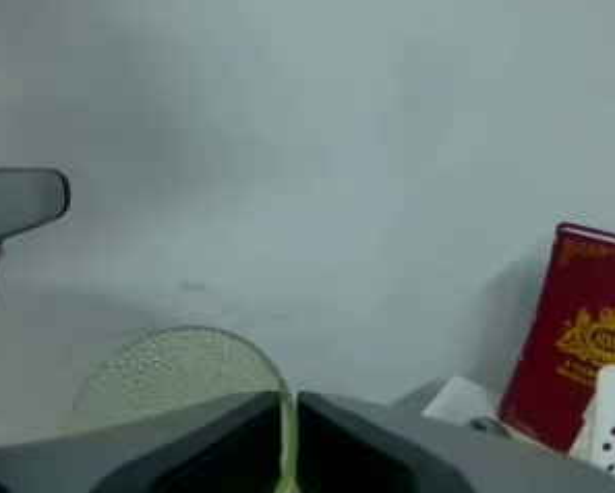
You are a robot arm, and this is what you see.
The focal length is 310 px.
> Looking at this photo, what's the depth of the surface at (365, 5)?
approximately 394 millimetres
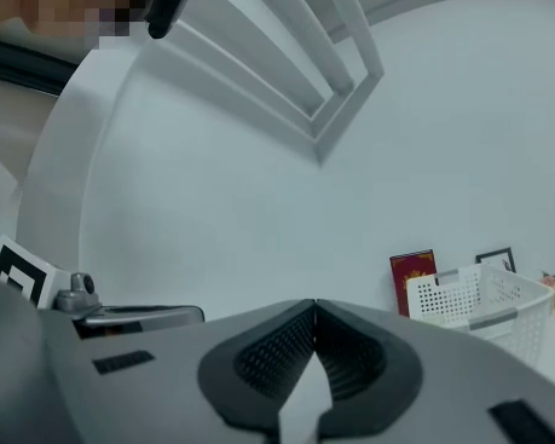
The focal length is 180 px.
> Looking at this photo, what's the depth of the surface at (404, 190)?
approximately 677 millimetres
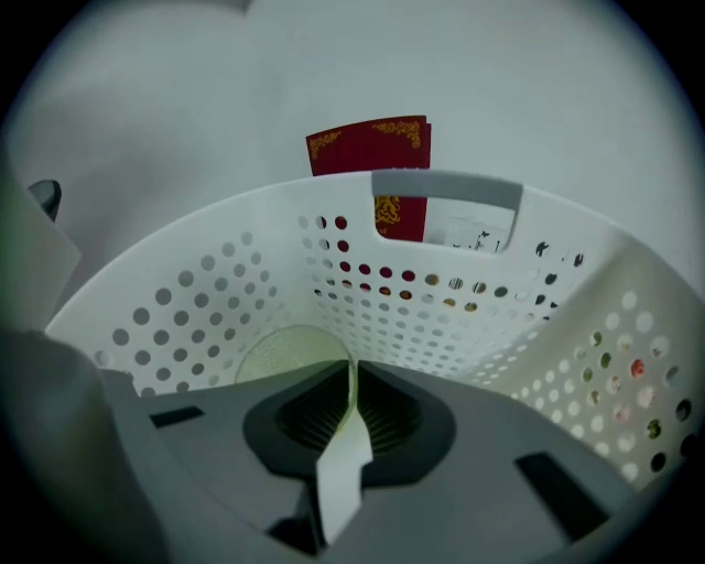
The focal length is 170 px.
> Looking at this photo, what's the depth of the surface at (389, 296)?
approximately 115 millimetres
